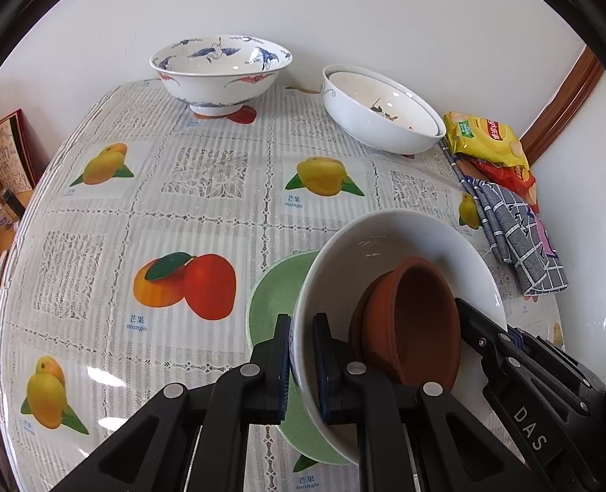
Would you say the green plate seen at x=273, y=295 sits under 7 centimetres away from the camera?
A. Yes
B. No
B
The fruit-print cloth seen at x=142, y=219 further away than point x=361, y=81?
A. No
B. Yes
A
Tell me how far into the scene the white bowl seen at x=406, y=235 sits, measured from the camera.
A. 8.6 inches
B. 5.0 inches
B
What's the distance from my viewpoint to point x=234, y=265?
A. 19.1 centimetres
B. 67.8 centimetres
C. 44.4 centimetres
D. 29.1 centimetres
A
